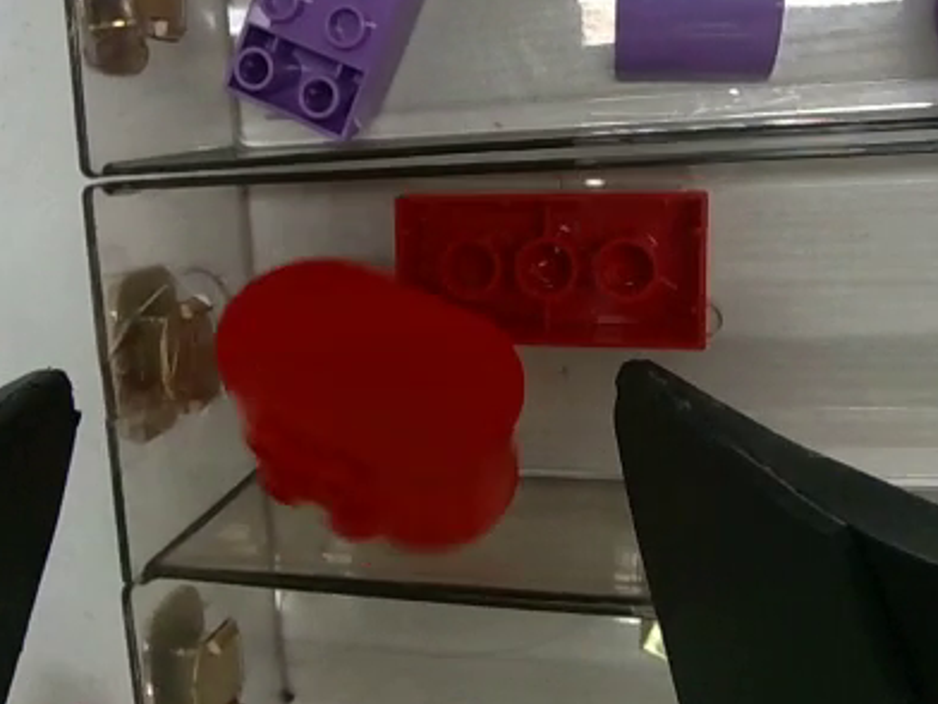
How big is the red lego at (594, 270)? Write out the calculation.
Real size ≈ 6.2 cm
Edge pixels: (398, 270), (704, 270)
Apparent size = 704 − 398 = 306 px
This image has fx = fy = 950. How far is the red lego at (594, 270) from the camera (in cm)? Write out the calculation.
Depth = focal length × real size ÷ apparent size = 950 × 6.2 ÷ 306 = 19.2 cm
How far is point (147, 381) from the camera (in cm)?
19.7
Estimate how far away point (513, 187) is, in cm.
20.5
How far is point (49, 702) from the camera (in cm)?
28.1
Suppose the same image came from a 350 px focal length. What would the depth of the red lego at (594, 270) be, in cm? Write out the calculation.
Depth = focal length × real size ÷ apparent size = 350 × 6.2 ÷ 306 = 7.1 cm
